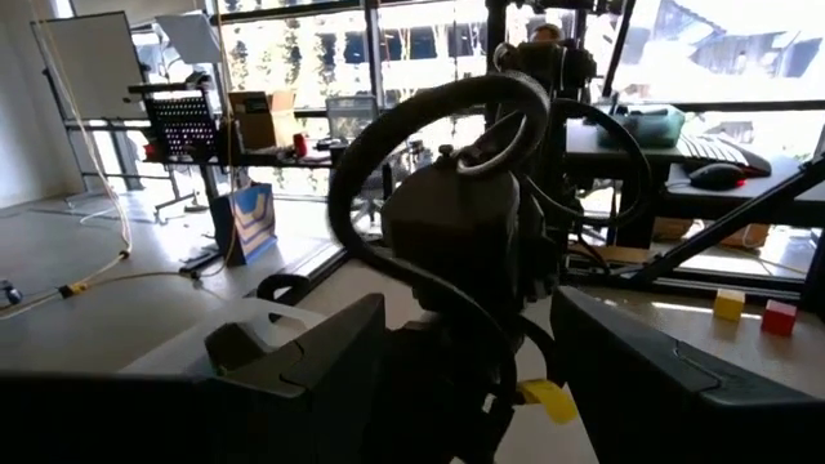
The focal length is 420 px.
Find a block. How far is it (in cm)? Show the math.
Position in the image: (780, 313)
Edges: (774, 334), (783, 303)
Span in the image = √((783 - 774)² + (334 - 303)²) = 32 px
Real span ≈ 4.3 cm
Depth = focal length × real span / span in the image = 420 × 4.3 / 32 = 56.4 cm
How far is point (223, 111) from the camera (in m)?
2.31
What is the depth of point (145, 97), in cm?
235.1
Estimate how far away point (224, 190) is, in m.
2.99
